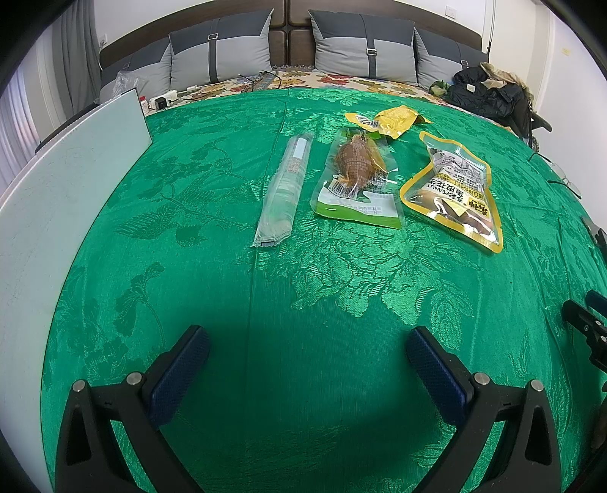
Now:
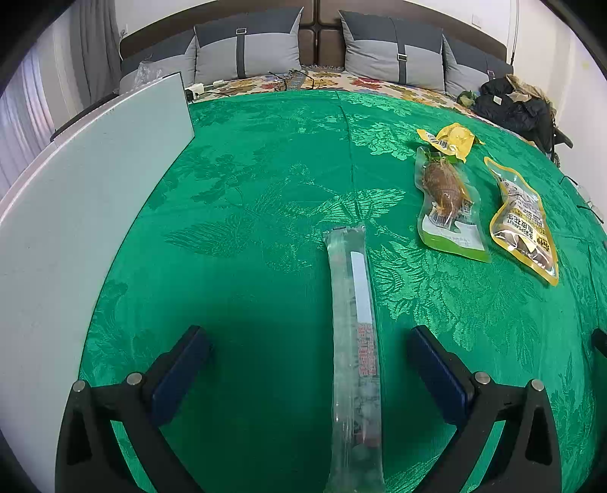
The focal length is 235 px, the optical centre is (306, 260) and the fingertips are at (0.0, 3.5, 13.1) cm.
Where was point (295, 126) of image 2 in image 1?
[236, 125]
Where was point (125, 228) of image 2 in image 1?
[88, 225]
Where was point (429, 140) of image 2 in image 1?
[358, 121]
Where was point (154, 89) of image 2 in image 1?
[113, 106]
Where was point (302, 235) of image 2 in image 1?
[209, 216]
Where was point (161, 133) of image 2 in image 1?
[118, 144]
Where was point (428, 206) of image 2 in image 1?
[330, 179]
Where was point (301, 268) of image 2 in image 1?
[201, 243]
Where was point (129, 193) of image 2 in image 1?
[91, 196]
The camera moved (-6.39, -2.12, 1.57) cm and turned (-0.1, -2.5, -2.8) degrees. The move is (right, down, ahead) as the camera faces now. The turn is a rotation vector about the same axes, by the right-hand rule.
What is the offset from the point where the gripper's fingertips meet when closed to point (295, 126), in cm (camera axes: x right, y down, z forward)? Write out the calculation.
Match in image 1: (236, 125)
Lens distortion: too large to triangulate
Depth ≈ 27.0 cm
Right of the camera ≈ -1.5 cm
Down from the camera ≈ -17.4 cm
From the fingertips = (right, down, depth) - fingertips = (-1.5, -17.4, 27.0) - (0.0, 3.5, 13.1) = (-1.5, -20.9, 13.9) cm
Between the fingers? no
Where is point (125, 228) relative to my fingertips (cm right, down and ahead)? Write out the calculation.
Match in image 1: (88, 225)
Lens distortion: too large to triangulate
Depth ≈ 15.9 cm
Right of the camera ≈ -16.0 cm
Down from the camera ≈ -2.8 cm
From the fingertips = (right, down, depth) - fingertips = (-16.0, -2.8, 15.9) - (0.0, 3.5, 13.1) = (-16.0, -6.3, 2.8) cm
Between the fingers? no
